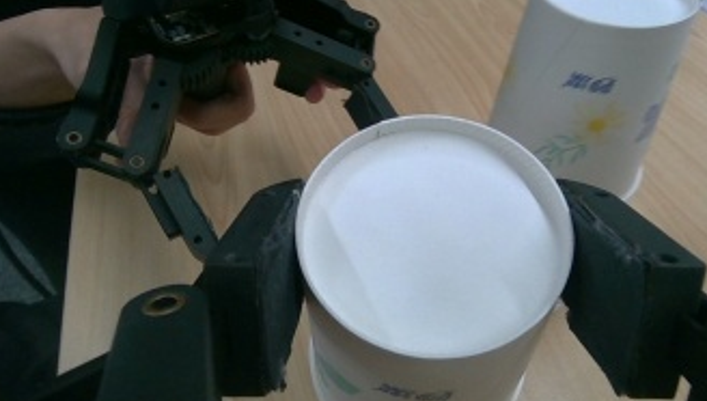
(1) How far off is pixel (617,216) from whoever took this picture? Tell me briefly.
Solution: Close to 0.081 m.
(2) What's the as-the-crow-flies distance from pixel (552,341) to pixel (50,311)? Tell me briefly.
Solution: Close to 0.376 m.
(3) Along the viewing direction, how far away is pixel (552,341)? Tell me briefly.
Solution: Approximately 0.254 m.
